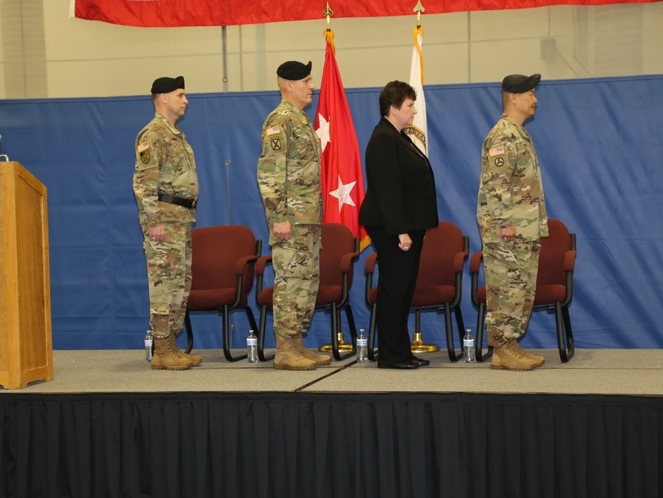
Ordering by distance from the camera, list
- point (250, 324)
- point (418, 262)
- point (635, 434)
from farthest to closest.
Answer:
point (250, 324)
point (418, 262)
point (635, 434)

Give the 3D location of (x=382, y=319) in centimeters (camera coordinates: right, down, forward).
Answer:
(29, 40, 444)

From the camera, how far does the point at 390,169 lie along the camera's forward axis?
14.1ft

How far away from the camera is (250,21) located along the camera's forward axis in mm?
5885

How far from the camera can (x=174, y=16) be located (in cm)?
600

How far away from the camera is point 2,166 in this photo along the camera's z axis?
3858mm

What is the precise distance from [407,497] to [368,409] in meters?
0.40

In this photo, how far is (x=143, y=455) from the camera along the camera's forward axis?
11.7 ft

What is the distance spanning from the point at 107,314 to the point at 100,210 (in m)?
0.81

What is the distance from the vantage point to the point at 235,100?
19.5 ft

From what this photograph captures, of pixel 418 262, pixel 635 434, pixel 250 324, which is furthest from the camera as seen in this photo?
pixel 250 324

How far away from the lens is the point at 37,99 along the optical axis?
6.05 m

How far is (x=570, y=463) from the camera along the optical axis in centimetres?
327

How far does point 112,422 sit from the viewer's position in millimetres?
3578

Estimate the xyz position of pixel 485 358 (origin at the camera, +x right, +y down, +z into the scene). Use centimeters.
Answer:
(97, 68, 498)

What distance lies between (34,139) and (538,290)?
3943 millimetres

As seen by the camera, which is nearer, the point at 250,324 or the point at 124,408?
the point at 124,408

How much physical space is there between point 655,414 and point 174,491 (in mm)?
2063

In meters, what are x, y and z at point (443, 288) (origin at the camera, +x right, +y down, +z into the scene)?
(0.71, 0.25, 5.01)

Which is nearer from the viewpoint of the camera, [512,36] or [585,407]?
[585,407]

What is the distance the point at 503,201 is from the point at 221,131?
2.45 m

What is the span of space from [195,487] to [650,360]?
2.82m
